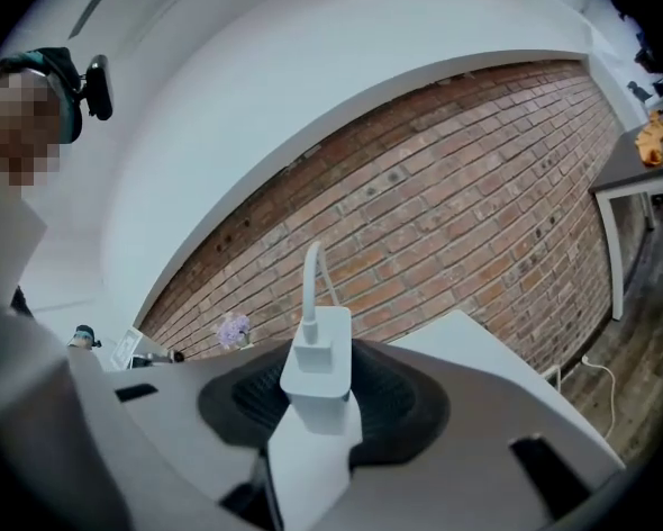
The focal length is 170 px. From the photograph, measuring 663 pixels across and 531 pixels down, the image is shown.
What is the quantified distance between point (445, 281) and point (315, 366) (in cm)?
53.4

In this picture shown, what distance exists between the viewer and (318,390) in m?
0.083

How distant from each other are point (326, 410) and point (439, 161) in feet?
2.166

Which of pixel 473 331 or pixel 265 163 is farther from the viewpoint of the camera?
pixel 265 163

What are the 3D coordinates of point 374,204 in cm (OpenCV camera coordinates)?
(13.8, -19.3, 51.0)

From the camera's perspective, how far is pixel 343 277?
55.4cm

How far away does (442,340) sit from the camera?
15.26 inches

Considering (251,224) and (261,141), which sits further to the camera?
(251,224)

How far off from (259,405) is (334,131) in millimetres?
650

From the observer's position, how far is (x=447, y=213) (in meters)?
0.461

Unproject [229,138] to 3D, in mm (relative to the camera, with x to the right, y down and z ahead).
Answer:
(-354, -442, 449)

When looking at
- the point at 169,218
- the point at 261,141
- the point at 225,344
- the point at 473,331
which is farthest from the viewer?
the point at 169,218

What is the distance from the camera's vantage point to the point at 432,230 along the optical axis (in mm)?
477

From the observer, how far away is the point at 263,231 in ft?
2.009

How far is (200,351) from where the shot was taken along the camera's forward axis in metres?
0.801

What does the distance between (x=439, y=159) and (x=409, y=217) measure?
9.10 inches

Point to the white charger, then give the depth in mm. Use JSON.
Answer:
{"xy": [319, 357], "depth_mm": 90}

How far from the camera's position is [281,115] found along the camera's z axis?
40.0 cm
